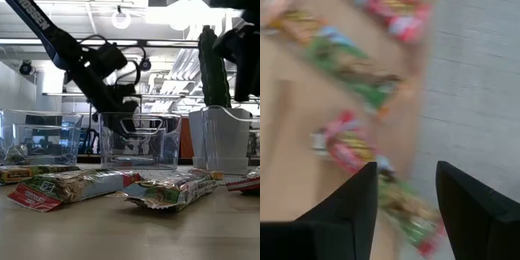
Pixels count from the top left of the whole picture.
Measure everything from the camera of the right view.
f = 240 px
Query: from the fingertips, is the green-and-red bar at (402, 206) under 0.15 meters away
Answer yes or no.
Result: Yes.
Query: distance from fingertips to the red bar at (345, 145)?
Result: Roughly 10.3 centimeters.
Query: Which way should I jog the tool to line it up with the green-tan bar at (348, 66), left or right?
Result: Left.
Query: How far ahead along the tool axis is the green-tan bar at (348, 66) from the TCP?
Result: Roughly 10.0 centimeters.
